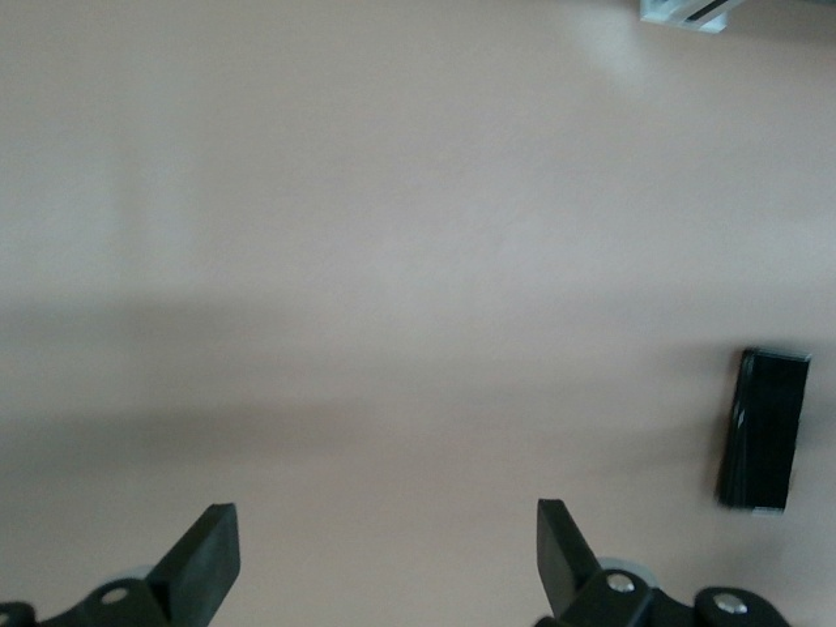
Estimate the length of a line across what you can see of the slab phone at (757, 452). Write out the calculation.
True size ≈ 15.5 cm
Opposite edges: (748, 510), (775, 350)
Apparent size = √((775 - 748)² + (510 - 350)²) = 162 px
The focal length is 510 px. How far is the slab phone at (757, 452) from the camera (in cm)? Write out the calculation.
Distance = focal length × true size / apparent size = 510 × 15.5 / 162 = 48.8 cm
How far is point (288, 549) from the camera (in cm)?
38.3
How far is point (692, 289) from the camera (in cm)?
45.4
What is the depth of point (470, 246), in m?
0.399
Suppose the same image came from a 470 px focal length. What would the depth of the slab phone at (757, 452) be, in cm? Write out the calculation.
Distance = focal length × true size / apparent size = 470 × 15.5 / 162 = 45.0 cm
